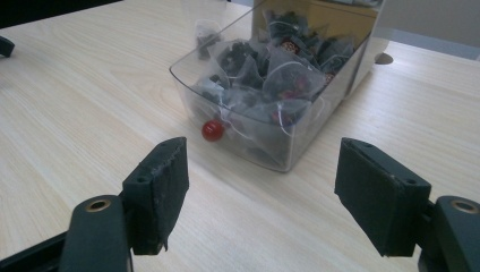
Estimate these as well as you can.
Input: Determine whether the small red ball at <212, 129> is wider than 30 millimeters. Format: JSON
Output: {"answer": false}
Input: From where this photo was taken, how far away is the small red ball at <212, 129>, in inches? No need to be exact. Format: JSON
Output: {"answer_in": 8}
